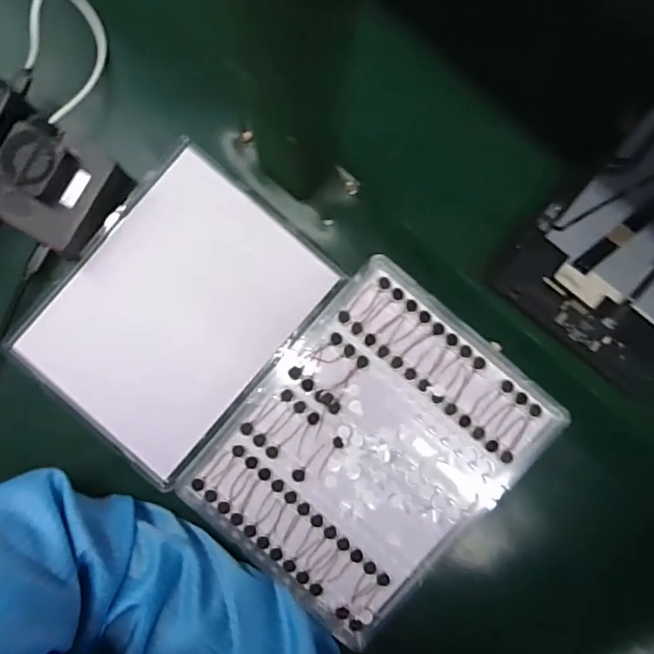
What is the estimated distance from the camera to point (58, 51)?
38.8 cm

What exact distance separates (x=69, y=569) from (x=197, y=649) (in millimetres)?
99

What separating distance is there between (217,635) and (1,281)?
30.4 centimetres

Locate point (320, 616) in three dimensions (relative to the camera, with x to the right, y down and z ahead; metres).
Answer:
(-0.005, 0.197, 0.343)

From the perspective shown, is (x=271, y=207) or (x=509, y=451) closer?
(x=509, y=451)

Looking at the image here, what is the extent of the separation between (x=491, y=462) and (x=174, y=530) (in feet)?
0.725

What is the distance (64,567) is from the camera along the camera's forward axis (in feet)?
0.908

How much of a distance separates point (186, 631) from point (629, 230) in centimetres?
41.0

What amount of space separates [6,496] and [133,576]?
91 mm

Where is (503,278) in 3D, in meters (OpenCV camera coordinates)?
(0.130, -0.035, 0.401)

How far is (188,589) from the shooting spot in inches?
12.75

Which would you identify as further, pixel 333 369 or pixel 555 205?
pixel 555 205

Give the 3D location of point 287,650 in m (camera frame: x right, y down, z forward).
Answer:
(-0.026, 0.212, 0.328)

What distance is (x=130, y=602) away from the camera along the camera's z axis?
0.300 meters

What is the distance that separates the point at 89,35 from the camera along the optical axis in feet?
1.304

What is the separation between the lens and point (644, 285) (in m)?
0.399

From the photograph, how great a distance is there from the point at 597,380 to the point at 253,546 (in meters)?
0.275

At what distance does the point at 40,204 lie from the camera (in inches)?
14.10

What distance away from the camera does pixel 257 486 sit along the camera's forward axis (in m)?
0.350

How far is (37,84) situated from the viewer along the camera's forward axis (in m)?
0.385
